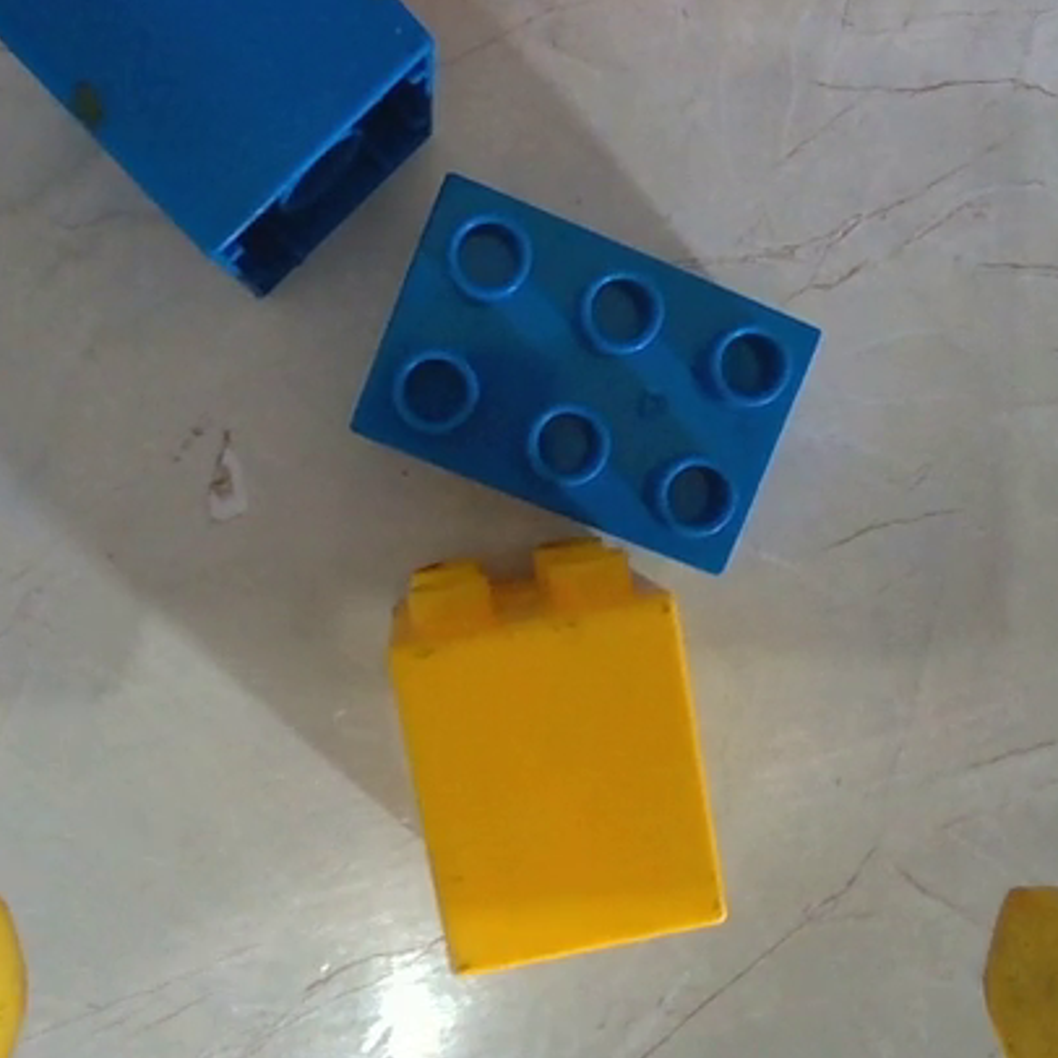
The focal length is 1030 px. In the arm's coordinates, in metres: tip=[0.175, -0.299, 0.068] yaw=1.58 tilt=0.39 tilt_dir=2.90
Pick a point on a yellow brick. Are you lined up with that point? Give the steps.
Yellow brick: at (558, 767)
Spot straight below the gripper: (482, 870)
Offset right in the image ≈ 0.008 m
Offset up in the image ≈ 0.011 m
Image right, in the arm's axes = (cos(yaw), sin(yaw)) = (cos(1.58), sin(1.58)) = (-0.009, 1.000)
Image up, in the arm's axes = (-sin(yaw), cos(yaw)) = (-1.000, -0.009)
Move = offset right × image right + offset up × image up = 0.008 × (-0.009, 1.000) + 0.011 × (-1.000, -0.009) = (-0.011, 0.008) m
New position = tip + move = (0.175, -0.299) + (-0.011, 0.008) = (0.164, -0.291) m
Distance to move = √((-0.011)² + 0.008²) = 0.014 m
Lined up (within 0.02 m)? 0.014 < 0.02, so yes
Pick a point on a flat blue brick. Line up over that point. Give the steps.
Flat blue brick: at (587, 407)
Spot straight below the gripper: (482, 870)
Offset right in the image ≈ 0.013 m
Offset up in the image ≈ 0.050 m
Image right, in the arm's axes = (cos(yaw), sin(yaw)) = (cos(1.58), sin(1.58)) = (-0.009, 1.000)
Image up, in the arm's axes = (-sin(yaw), cos(yaw)) = (-1.000, -0.009)
Move = offset right × image right + offset up × image up = 0.013 × (-0.009, 1.000) + 0.050 × (-1.000, -0.009) = (-0.050, 0.013) m
New position = tip + move = (0.175, -0.299) + (-0.050, 0.013) = (0.125, -0.286) m
Distance to move = √((-0.050)² + 0.013²) = 0.052 m
Lined up to begin with (within 0.02 m)? 0.052 ≥ 0.02, so no
